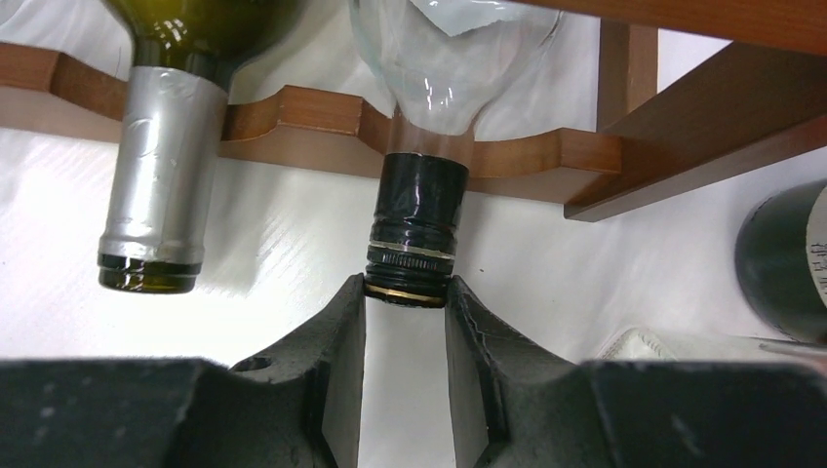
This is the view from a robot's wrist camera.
Q: If every pixel's x is replaced by image width minus x, does the black cap located at <423, 182> then sit to the right or left of the bottle located at <782, 236>?
A: right
Q: From the camera's perspective, should a hand pushing the bottle located at <782, 236> sideways toward the gripper start on its right or left side?
A: right
